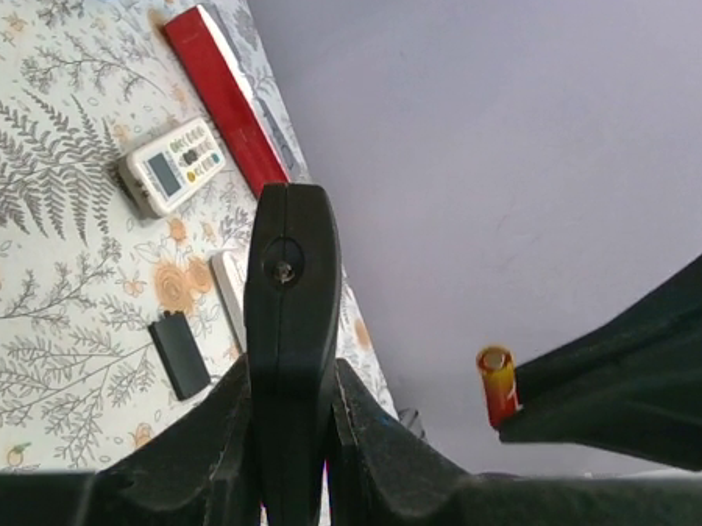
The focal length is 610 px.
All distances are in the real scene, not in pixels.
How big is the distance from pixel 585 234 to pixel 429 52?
0.956 ft

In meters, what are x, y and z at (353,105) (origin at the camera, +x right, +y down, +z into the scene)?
(0.002, -0.204, 0.811)

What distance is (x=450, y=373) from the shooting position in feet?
2.678

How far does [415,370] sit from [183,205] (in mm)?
452

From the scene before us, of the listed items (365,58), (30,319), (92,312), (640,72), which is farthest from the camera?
(365,58)

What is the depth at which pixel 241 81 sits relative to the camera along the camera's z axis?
56.4cm

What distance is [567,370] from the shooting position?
19.5 centimetres

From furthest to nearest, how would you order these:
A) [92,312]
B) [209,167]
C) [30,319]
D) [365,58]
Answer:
[365,58] → [209,167] → [92,312] → [30,319]

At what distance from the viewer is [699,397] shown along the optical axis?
0.640ft

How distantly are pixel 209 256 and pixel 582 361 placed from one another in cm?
35.6

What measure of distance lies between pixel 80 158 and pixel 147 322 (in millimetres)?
115

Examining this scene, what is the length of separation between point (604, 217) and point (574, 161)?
0.074 metres

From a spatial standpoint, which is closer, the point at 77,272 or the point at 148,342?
the point at 77,272

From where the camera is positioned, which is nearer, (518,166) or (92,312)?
(92,312)

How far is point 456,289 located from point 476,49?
29.4 cm

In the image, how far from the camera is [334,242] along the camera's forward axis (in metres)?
0.089

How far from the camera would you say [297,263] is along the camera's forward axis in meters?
0.086

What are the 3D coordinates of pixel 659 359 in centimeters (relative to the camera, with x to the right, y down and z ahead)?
(9.0, 2.9, 18.5)

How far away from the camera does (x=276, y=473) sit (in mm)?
96

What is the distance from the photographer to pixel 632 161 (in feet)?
2.380

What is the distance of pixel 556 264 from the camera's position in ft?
2.498

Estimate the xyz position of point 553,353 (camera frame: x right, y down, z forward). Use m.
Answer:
(0.064, 0.029, 0.198)

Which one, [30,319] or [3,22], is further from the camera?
[3,22]
